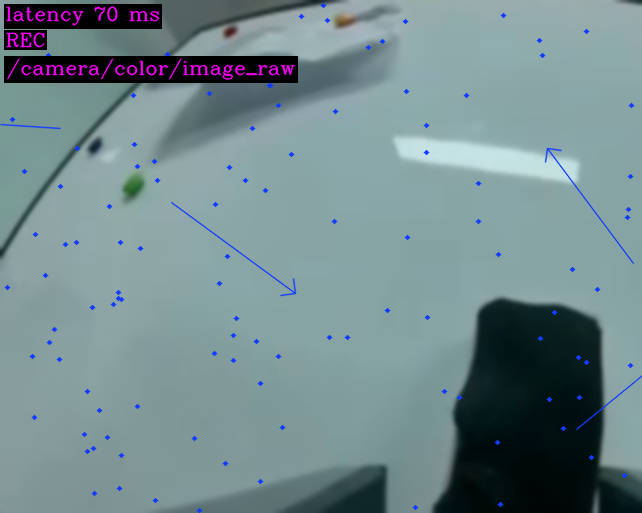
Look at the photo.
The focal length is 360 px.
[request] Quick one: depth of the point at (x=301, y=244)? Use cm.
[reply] 24.4
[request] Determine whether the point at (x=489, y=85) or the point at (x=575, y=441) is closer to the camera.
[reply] point at (x=575, y=441)
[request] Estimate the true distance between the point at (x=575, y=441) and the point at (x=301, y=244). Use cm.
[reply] 19.7
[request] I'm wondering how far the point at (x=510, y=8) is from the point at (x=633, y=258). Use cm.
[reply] 35.5
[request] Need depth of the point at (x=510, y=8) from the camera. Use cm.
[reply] 33.7
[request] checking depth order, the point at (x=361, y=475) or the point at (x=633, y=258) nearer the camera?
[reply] point at (x=361, y=475)
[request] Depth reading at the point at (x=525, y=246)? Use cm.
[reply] 16.8
